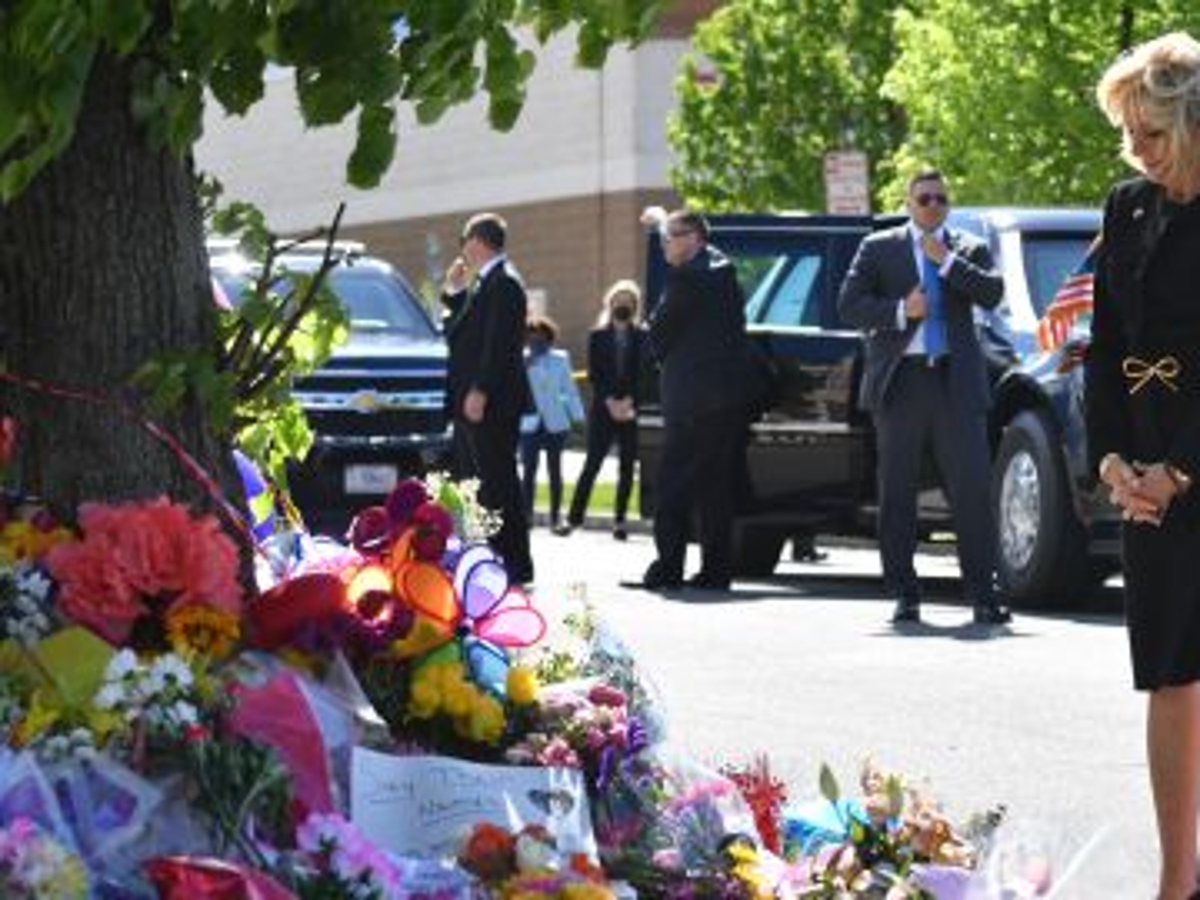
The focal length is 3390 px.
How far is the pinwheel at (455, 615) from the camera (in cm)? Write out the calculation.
Edges: (350, 567), (541, 640)
Real size ≈ 33.3 cm
Size in pixels = sqrt((541 - 350)^2 + (640 - 567)^2) = 204 px
Distance from the camera = focal length * real size / size in pixels = 3390 * 33.3 / 204 = 553.4 cm
